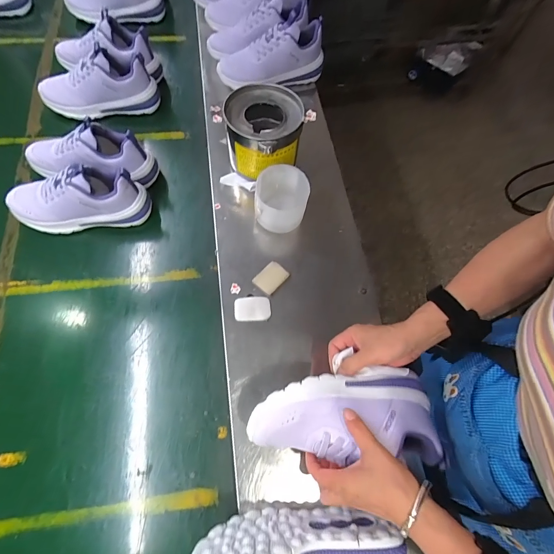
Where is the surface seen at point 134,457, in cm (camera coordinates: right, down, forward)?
(-20.9, 26.4, 44.0)

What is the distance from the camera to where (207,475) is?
435 millimetres

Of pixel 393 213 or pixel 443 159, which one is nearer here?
pixel 393 213

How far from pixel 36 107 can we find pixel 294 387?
78.0 cm

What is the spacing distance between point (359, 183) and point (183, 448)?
1.42 meters

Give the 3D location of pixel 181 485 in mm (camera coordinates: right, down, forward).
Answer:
(-135, 296, 428)

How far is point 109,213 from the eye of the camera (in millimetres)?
536

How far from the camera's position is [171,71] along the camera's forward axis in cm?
74.9

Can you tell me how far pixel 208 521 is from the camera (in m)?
0.42

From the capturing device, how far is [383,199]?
151.8cm

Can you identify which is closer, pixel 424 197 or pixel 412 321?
pixel 412 321

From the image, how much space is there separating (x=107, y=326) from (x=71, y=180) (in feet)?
0.81

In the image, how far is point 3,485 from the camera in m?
0.42

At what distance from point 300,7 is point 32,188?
67.1cm

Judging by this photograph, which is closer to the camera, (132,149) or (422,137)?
(132,149)

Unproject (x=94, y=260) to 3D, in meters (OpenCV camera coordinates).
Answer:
(-0.348, -0.032, 0.570)

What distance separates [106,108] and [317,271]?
0.57 m

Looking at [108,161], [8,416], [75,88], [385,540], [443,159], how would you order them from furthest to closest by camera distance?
[443,159]
[75,88]
[108,161]
[8,416]
[385,540]

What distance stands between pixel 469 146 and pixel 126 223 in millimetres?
1783

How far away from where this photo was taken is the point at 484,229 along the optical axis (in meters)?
1.44

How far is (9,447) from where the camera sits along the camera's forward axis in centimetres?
43.6

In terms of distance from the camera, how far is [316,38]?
0.64m

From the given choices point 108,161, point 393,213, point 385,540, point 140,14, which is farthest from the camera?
point 393,213
